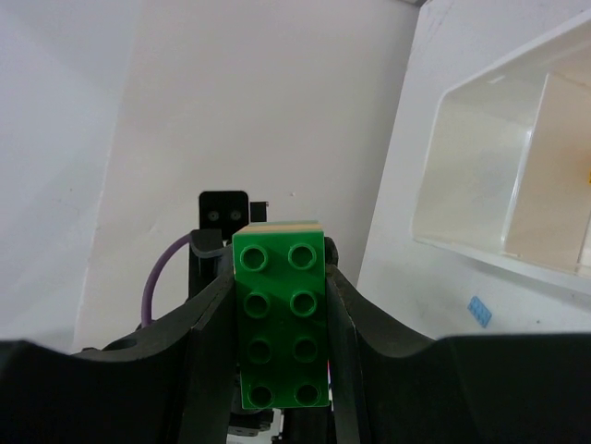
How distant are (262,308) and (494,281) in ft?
0.999

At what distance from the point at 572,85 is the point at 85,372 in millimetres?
312

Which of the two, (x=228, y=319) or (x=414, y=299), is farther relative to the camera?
(x=414, y=299)

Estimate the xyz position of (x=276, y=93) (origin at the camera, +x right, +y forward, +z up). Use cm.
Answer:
(-4.3, 76.2, 27.3)

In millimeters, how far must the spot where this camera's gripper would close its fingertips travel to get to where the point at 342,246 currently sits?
677

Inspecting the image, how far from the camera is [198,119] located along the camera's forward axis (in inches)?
29.33

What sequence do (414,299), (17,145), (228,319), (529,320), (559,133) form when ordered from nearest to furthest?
1. (228,319)
2. (559,133)
3. (529,320)
4. (414,299)
5. (17,145)

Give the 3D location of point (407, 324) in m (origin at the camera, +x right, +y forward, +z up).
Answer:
(0.153, 0.504, -0.138)

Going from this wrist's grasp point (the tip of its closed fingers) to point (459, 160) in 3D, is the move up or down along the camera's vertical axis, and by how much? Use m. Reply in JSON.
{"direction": "up", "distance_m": 0.079}

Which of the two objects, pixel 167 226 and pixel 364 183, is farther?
pixel 364 183

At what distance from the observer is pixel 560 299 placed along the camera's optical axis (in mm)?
276

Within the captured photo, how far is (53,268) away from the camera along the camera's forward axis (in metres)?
0.768

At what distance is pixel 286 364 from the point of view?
12.6 cm

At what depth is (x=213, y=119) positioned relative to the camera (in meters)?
0.749

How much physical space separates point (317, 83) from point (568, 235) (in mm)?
620

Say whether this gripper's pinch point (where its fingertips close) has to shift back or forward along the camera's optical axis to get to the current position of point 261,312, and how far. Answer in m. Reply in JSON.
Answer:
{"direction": "back", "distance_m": 0.025}

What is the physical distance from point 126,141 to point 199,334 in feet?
2.459

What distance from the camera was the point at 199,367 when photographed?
0.257ft

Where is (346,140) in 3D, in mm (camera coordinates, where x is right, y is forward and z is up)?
(107, 793, 183)

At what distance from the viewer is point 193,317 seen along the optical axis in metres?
0.091

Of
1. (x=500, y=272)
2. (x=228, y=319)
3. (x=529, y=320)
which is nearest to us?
(x=228, y=319)

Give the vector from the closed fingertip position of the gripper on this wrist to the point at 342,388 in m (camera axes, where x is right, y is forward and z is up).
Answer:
(0.016, -0.061, -0.020)

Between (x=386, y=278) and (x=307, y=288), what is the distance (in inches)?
20.02

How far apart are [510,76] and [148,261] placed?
0.707 metres

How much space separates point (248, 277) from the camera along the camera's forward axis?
124mm

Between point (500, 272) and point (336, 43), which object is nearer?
point (500, 272)

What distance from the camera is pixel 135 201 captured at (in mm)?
744
